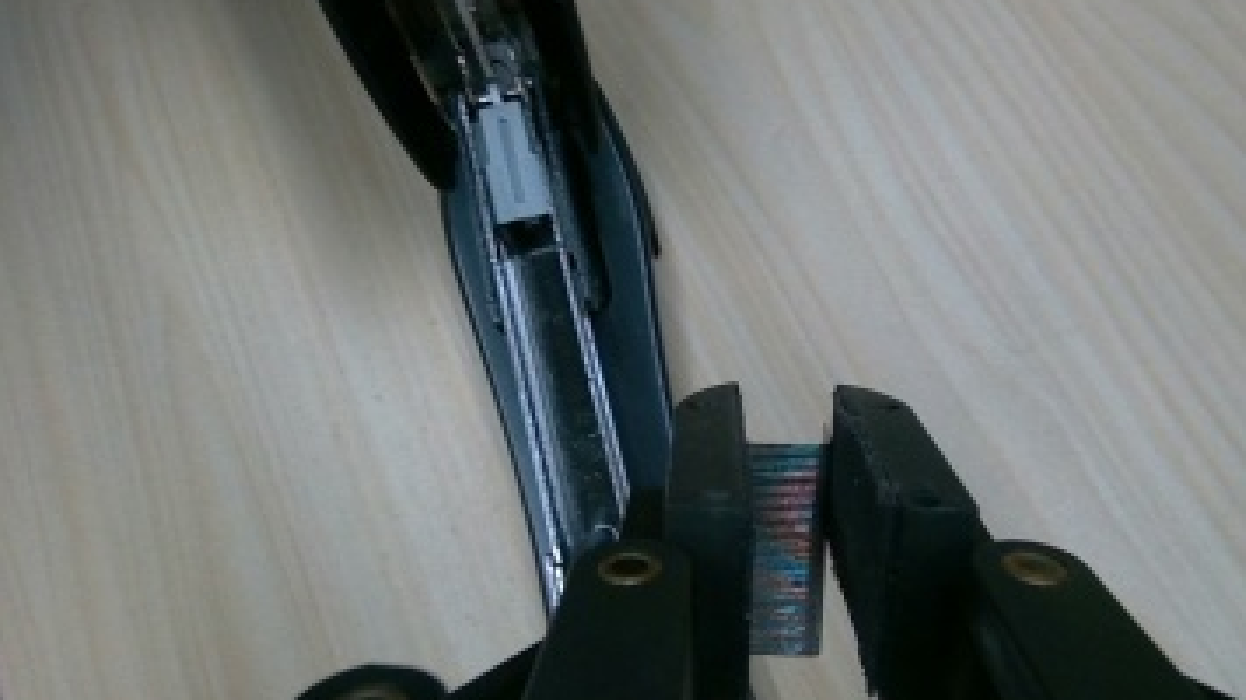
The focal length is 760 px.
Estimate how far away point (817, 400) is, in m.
0.197
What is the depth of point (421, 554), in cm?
19.2
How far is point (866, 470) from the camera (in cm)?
8.3
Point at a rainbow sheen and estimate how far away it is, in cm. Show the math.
Pixel: (785, 547)
Endpoints: (787, 446), (787, 652)
Span in pixels = 652 - 446 = 206 px
Physical span ≈ 2.7 cm
Distance = focal length * physical span / span in pixels = 760 * 2.7 / 206 = 10.0 cm
